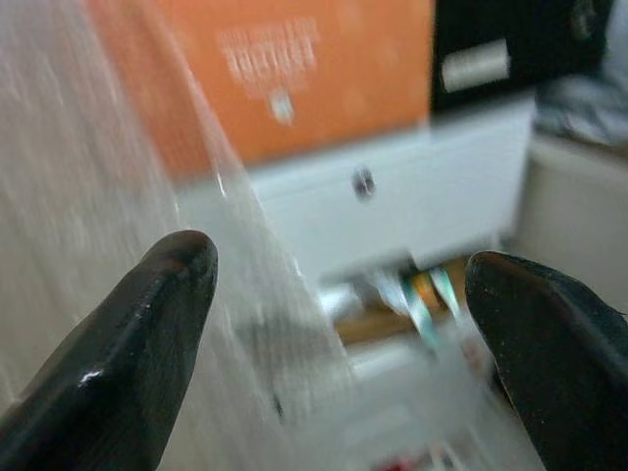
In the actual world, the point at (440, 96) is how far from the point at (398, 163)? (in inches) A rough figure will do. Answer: 3 inches
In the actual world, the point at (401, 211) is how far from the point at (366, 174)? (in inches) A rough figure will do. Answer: 3 inches
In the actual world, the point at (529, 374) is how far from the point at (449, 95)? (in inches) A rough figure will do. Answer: 14 inches
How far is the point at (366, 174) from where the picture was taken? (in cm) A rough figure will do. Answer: Close to 39 centimeters.
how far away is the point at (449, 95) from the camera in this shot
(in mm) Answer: Approximately 380 millimeters.
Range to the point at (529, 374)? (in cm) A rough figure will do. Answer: I'd estimate 8 centimeters.
